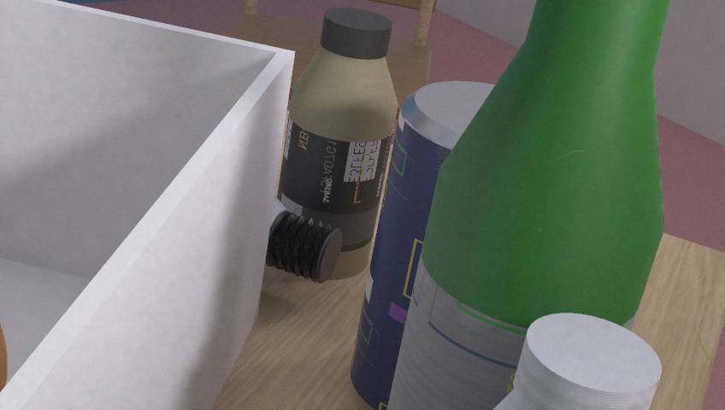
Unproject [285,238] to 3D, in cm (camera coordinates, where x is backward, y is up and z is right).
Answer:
(-45.7, -1.4, -3.2)

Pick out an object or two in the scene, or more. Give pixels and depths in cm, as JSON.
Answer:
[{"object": "bottle", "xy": [342, 133], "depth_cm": 46.4}]

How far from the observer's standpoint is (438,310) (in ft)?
0.92

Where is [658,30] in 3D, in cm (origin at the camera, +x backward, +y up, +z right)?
(-25.3, 4.1, 6.9)

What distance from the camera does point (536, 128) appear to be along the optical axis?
0.26 m

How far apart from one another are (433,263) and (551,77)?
0.06m

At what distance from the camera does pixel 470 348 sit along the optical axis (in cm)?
27.4

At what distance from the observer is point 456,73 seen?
367.5 centimetres

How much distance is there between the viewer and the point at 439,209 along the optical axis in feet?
0.91

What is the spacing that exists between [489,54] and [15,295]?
11.786 ft

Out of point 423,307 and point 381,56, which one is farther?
point 381,56

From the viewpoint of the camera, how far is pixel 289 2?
4.10m

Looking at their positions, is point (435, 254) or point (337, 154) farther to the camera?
point (337, 154)

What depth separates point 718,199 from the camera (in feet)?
10.07

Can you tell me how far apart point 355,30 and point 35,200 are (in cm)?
15.1

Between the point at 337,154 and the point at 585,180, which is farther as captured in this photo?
the point at 337,154

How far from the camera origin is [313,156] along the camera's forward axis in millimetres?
472
